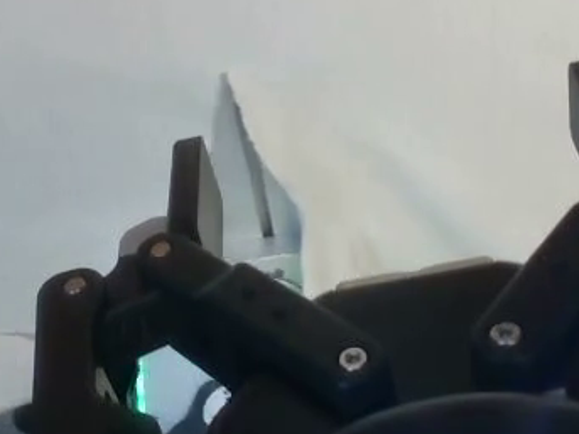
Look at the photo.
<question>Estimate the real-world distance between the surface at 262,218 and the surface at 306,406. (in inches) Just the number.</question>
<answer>22.9</answer>
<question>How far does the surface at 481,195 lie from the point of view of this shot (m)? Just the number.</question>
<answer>0.741</answer>
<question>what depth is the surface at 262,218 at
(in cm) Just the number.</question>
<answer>72.1</answer>
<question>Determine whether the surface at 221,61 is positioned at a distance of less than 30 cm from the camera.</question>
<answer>No</answer>
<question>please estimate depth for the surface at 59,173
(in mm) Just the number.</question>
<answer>691</answer>
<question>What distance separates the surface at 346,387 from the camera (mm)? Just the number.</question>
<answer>135</answer>
